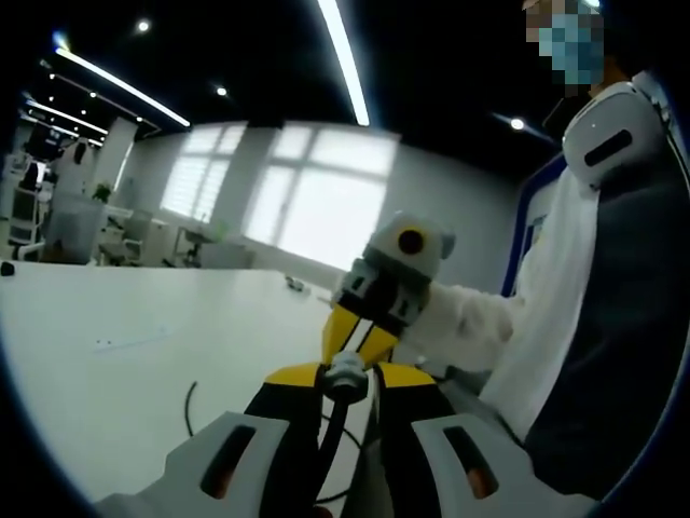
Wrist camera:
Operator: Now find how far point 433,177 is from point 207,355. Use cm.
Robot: Somewhere around 244.9 centimetres.
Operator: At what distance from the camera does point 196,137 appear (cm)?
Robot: Around 284.3 centimetres.
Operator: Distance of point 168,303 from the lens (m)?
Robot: 0.633 metres, roughly.
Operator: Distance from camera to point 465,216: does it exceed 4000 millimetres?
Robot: nope
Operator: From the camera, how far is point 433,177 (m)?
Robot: Estimated at 2.214 metres.
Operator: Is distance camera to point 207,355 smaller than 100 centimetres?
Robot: yep
